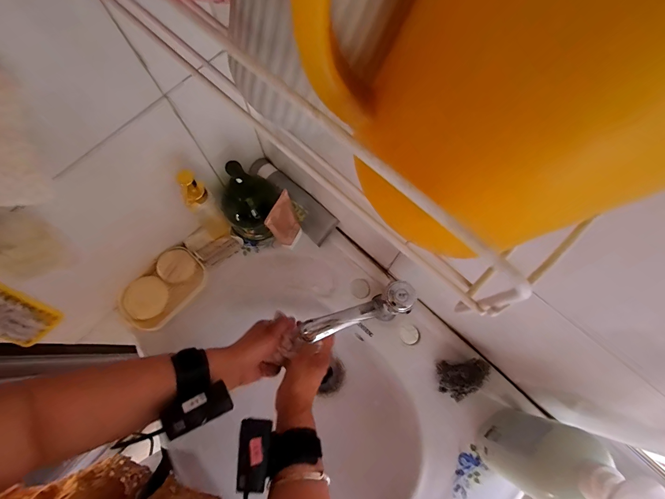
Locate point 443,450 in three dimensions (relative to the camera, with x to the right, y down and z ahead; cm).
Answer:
(16.0, 29.0, 46.9)

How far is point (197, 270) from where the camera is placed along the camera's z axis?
521mm

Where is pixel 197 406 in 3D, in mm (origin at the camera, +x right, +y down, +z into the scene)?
(-145, 169, 350)

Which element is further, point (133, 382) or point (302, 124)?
point (133, 382)

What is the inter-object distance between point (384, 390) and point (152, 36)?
533 mm

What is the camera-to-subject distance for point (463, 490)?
450mm

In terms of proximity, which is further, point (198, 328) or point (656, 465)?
point (656, 465)

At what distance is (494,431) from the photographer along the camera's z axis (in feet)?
1.434

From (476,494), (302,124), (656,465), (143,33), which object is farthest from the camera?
(656,465)

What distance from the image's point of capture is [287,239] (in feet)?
1.668

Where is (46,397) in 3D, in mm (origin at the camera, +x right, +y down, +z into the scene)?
(-270, 140, 307)

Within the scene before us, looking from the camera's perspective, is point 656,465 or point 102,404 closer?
point 102,404

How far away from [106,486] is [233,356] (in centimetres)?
17.9

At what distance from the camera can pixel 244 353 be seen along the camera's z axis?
0.421 metres

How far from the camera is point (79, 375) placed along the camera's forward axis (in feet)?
1.092

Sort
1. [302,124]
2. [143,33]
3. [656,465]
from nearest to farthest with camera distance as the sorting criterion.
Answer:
1. [302,124]
2. [143,33]
3. [656,465]

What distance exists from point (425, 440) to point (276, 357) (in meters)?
0.252

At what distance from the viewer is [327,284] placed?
0.536 m

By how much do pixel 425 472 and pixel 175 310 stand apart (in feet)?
1.436

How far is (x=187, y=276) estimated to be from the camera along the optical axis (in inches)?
20.16

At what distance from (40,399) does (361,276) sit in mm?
403

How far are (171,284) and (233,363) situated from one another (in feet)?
0.620

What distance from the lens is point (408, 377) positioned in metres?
0.504
